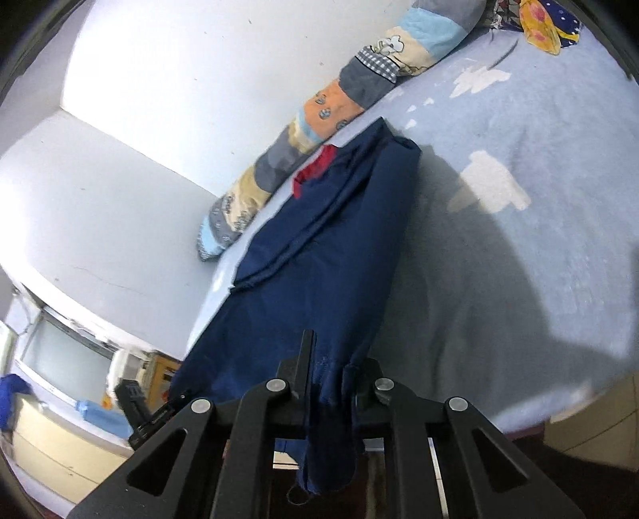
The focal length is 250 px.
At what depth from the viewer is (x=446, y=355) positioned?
0.18 metres

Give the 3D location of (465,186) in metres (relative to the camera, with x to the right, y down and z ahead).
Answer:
(0.165, -0.097, 0.235)

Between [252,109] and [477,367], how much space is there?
1.44m

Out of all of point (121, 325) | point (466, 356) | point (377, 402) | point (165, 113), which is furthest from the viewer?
point (165, 113)

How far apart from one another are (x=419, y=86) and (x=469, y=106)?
0.823 feet

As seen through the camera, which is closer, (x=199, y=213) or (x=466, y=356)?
(x=466, y=356)

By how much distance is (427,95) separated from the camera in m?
0.39

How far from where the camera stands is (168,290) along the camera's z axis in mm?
1078

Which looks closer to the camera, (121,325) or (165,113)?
(121,325)

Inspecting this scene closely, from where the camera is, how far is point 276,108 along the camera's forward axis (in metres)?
1.10

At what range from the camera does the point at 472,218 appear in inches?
8.42

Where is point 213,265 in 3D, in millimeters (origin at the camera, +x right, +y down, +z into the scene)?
(-622, -30, 1320)

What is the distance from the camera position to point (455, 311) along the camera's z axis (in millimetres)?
189

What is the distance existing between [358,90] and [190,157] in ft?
4.09

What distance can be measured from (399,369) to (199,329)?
1003 millimetres

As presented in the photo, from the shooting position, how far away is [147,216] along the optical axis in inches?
45.25

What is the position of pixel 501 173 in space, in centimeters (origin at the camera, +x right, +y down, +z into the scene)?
(19.4, -10.5, 19.8)

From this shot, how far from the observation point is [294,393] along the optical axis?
0.255ft

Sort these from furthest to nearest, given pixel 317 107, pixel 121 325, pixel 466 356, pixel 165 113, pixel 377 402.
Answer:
pixel 165 113 → pixel 121 325 → pixel 317 107 → pixel 466 356 → pixel 377 402

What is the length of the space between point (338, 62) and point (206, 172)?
106.8 centimetres

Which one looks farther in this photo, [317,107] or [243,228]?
[243,228]

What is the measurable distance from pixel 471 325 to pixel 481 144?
22.8cm

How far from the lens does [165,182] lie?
1.32 metres
